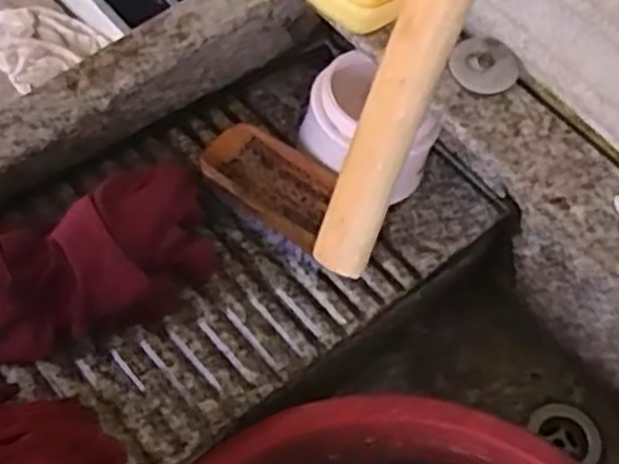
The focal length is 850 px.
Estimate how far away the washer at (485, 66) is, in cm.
58.5
